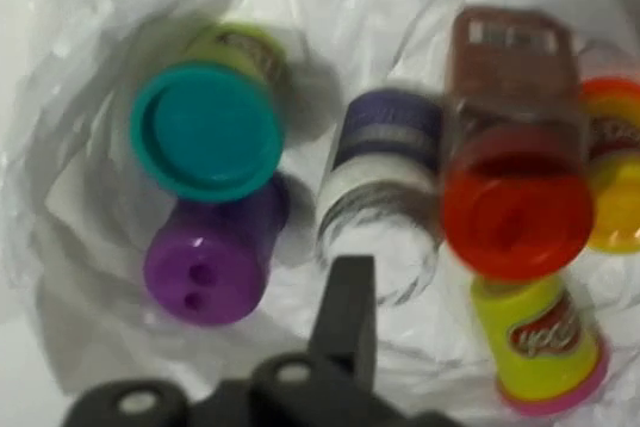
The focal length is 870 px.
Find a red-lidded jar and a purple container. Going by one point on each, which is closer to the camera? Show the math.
Red-lidded jar: pixel (516, 198), depth ≈ 24.4 cm
Purple container: pixel (213, 242), depth ≈ 31.3 cm
Compare the depths: 24.4 < 31.3
Closer to the camera: red-lidded jar
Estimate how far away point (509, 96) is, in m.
0.265
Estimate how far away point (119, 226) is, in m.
0.343
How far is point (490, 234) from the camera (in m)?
0.248
